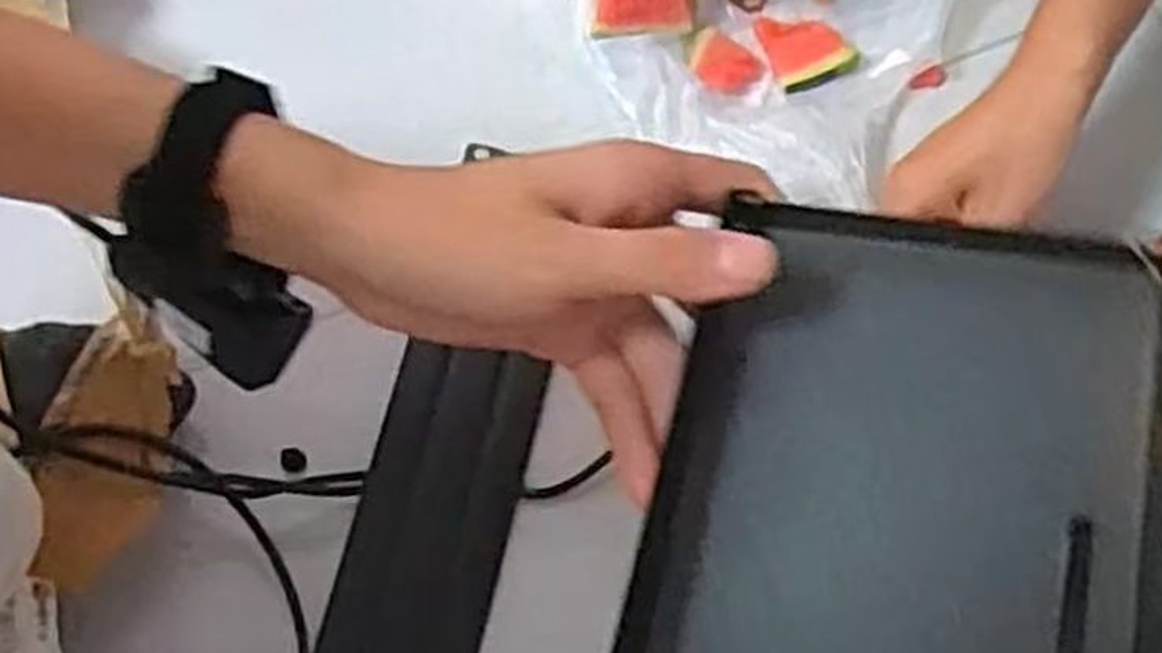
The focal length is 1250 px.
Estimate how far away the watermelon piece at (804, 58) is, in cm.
65.5
